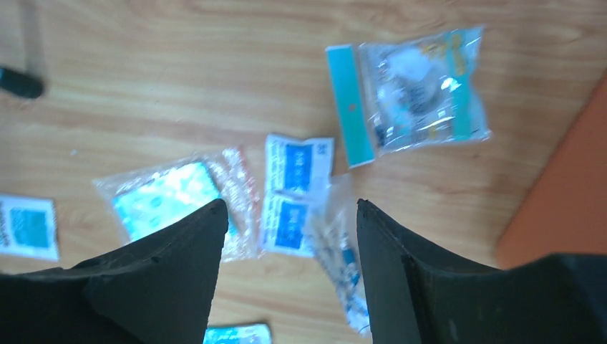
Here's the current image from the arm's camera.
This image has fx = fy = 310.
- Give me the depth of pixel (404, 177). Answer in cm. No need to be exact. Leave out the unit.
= 22
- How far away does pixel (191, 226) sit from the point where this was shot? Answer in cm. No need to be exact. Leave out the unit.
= 11
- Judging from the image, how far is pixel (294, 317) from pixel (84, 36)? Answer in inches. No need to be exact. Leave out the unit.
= 11
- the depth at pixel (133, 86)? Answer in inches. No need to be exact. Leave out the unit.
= 9
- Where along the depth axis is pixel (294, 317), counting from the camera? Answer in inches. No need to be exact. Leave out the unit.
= 10
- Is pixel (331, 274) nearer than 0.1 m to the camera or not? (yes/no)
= no
